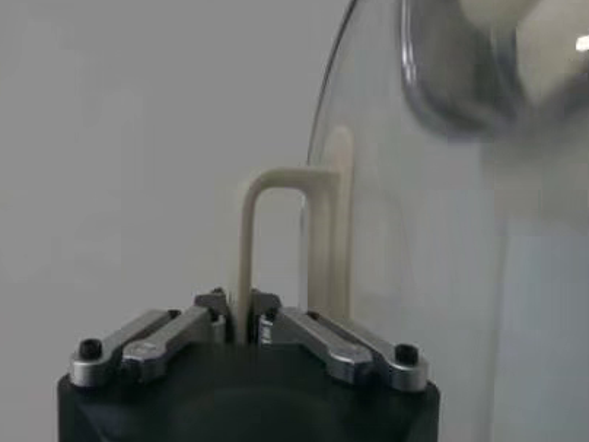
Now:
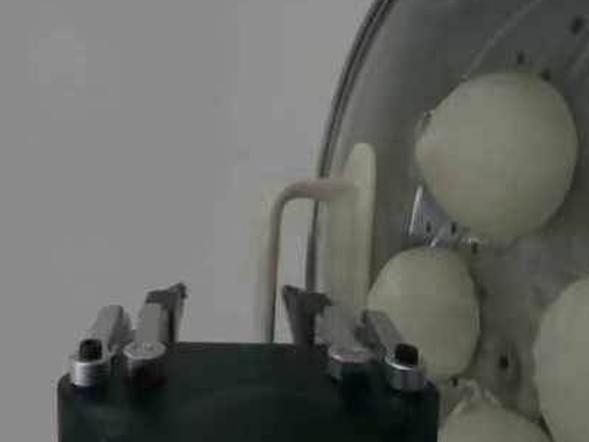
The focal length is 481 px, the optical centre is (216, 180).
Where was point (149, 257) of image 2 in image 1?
[228, 54]
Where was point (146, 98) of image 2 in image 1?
out of view
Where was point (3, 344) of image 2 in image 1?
[95, 130]
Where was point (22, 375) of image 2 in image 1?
[112, 158]
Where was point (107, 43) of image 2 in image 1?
out of view
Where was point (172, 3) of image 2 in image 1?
out of view
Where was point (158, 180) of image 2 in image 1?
out of view
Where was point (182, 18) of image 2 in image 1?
out of view
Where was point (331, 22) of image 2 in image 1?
out of view
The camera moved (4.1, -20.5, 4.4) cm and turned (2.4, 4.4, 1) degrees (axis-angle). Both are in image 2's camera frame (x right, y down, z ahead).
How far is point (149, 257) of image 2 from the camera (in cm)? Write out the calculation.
Same point in image 1: (228, 54)
Lens distortion: small
With the camera's turn undone = (228, 54) rotated by (-2.4, -4.4, -1) degrees = (189, 75)
Disparity in y = 75 - 257 = -182 px
Pixels from centre = 75 - 180 = -105 px
Depth = (focal length · move down - pixels from centre · move ahead) / disparity = (481 · (-20.5) - (-105) · 4.4) / (-182) = (-9860.5 - (-462)) / (-182) = -9398.5 / (-182) = 51.6 cm
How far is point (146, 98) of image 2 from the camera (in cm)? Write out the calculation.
Same point in image 1: out of view, so can't triangulate
Depth ≈ 52.0 cm
